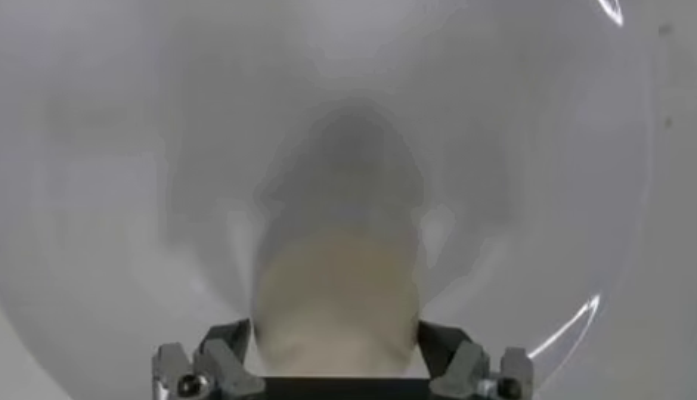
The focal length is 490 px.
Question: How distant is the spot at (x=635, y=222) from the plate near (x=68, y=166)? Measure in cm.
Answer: 28 cm

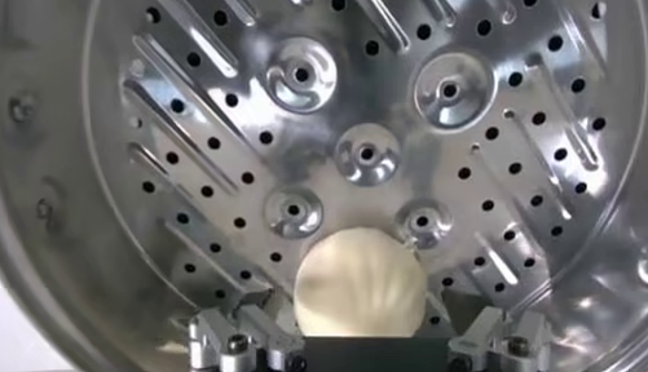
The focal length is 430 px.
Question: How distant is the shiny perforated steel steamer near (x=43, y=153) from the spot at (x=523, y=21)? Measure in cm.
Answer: 22 cm

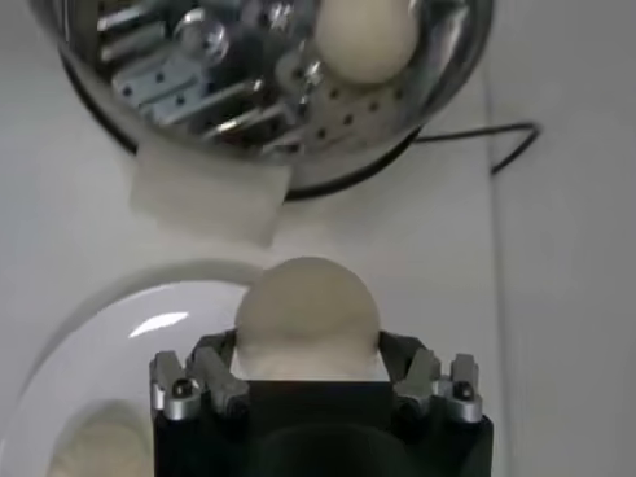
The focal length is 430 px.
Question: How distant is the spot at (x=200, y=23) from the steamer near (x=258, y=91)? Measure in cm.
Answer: 7 cm

